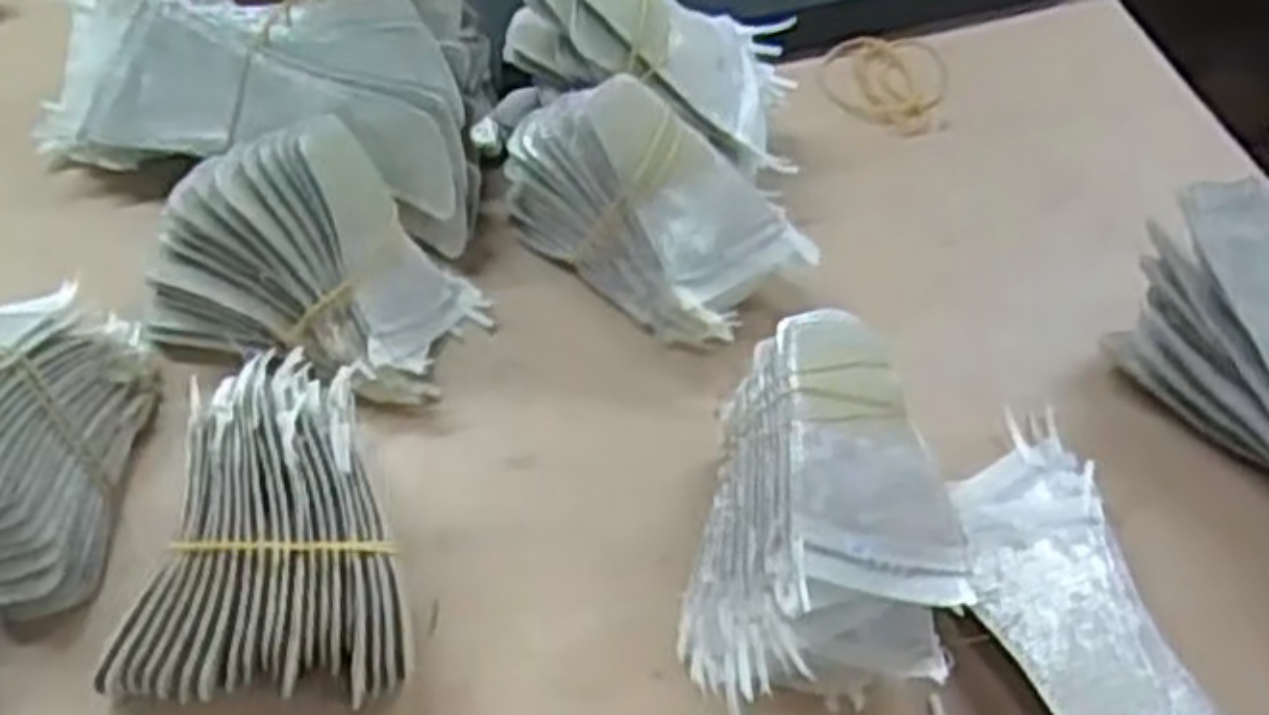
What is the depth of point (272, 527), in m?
0.414
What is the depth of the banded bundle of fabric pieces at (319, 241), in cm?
50.4
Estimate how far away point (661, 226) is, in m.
0.503
